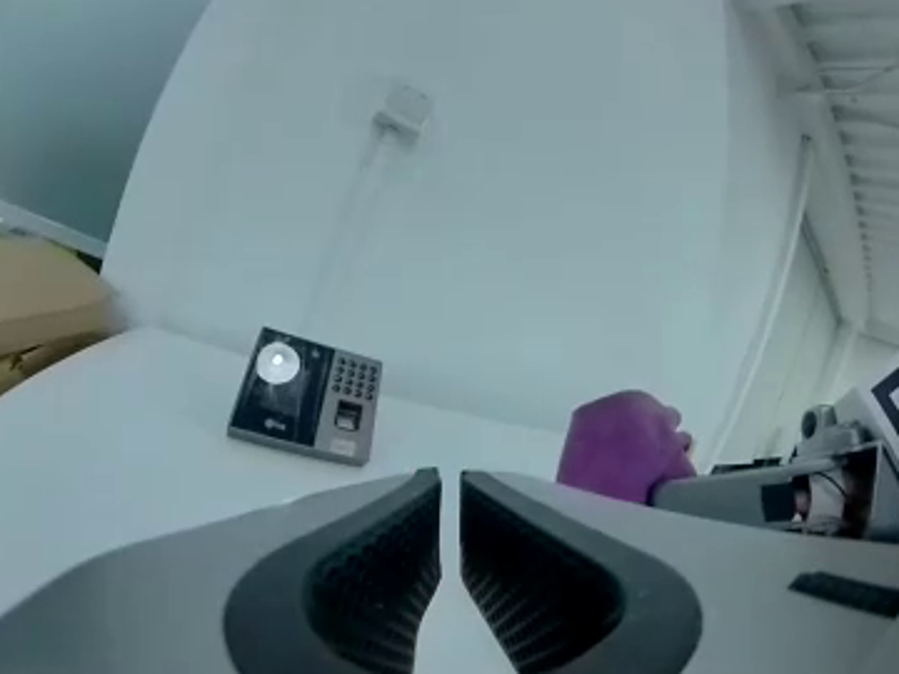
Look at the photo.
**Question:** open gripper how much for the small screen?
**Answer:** Around 0.086 m

